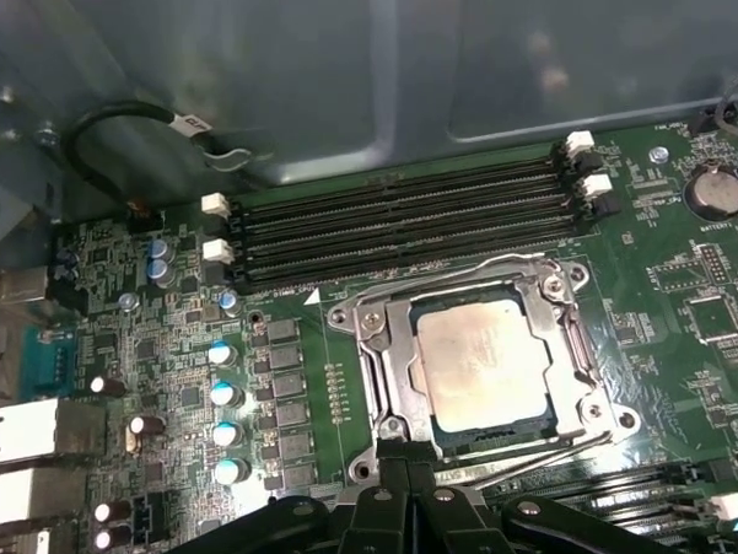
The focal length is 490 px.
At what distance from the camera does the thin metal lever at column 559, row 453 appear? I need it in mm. 166 millimeters
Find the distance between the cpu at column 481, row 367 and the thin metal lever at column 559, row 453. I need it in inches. 1.5 inches
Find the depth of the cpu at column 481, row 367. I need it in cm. 17.2 centimeters
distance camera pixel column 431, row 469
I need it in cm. 13.7 centimeters
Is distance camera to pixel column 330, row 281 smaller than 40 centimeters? yes
